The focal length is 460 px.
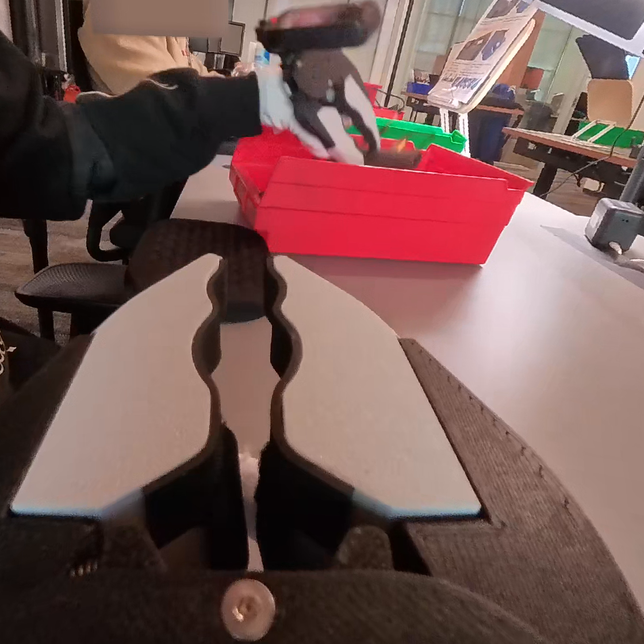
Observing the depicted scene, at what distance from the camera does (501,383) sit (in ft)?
1.179

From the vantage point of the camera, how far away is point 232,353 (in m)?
0.317

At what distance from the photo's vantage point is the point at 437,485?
0.239 ft

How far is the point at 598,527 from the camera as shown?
0.861 ft

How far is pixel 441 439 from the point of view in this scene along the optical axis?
0.262 ft

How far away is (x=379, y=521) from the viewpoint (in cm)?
6.7

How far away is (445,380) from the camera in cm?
9.2

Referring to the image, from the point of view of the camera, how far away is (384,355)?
95 millimetres

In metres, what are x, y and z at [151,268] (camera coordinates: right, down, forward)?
(-0.142, -0.044, 0.359)

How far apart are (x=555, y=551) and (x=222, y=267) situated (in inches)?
3.36

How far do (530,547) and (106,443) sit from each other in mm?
61

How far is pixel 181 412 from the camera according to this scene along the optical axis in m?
0.077

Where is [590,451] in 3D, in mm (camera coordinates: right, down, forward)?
(155, 76, 315)

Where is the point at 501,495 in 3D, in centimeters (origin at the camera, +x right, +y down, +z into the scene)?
(2.4, 2.4, 7.3)

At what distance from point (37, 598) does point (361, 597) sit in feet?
0.116
